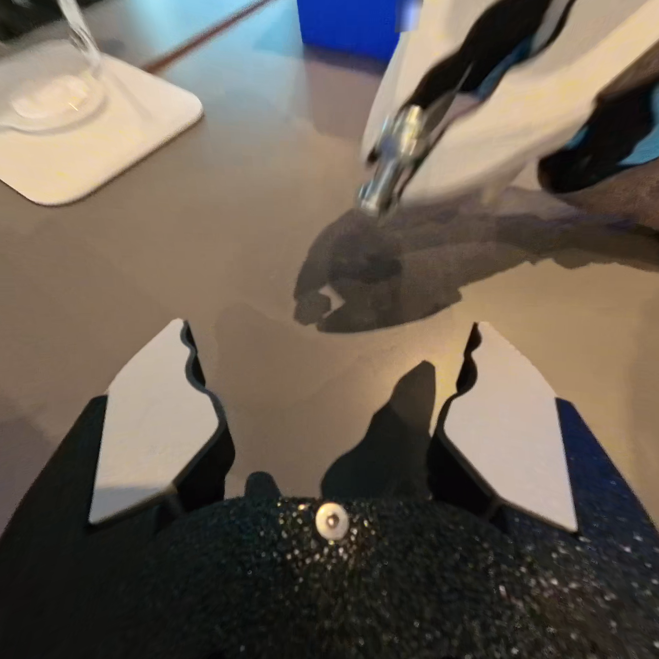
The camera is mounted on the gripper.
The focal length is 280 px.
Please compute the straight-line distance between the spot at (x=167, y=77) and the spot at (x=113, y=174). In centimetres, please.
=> Roughly 15.2 cm.
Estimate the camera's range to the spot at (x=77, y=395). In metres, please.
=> Looks like 0.152 m.
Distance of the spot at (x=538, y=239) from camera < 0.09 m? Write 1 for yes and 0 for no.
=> 0
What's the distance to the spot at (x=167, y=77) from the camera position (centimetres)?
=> 28.6 cm or so.
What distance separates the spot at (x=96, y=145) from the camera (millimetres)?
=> The spot at (x=96, y=145) sits about 234 mm away.
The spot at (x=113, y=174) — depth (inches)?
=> It's 8.7 in away.
